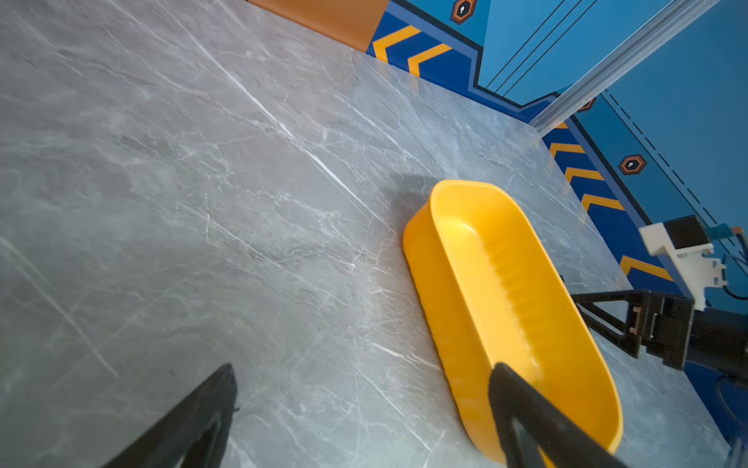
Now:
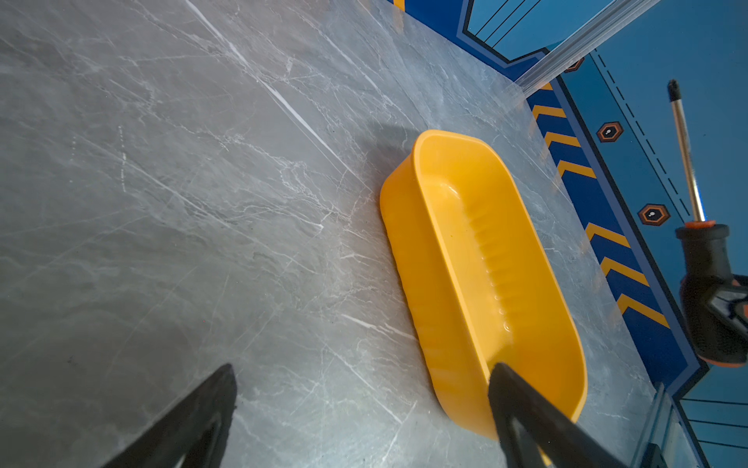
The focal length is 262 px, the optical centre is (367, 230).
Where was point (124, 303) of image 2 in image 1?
[206, 328]
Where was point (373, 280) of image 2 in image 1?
[399, 312]
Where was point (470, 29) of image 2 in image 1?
[480, 83]
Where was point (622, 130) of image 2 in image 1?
[645, 162]
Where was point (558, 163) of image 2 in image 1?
[581, 197]
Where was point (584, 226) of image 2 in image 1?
[618, 259]
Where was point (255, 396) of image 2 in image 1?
[302, 412]
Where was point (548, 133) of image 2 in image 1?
[568, 169]
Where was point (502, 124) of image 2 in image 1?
[518, 164]
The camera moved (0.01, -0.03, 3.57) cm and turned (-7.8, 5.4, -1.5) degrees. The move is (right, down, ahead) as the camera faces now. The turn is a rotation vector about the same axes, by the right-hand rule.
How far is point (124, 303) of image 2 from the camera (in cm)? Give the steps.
In image 1: (206, 328)
Lens distortion: small
Without the rotation = (206, 328) rotated by (7.8, -5.4, 1.5) degrees = (175, 289)
Parallax in x = 175 − 124 = 51 px
Pixels from centre = 175 − 367 = -192 px
Depth = (focal length × move right − pixels from centre × move ahead) / parallax = (262 × 0.01 − (-192) × 3.57) / 51 = (2.62 − (-685.44)) / 51 = 688.06 / 51 = 13.5 cm
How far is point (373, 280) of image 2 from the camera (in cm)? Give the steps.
In image 1: (399, 312)
Lens distortion: small
Without the rotation = (399, 312) rotated by (7.8, -5.4, 1.5) degrees = (372, 274)
Parallax in y = 274 − 280 = -6 px, too small to triangulate
Depth ≈ 22.4 cm
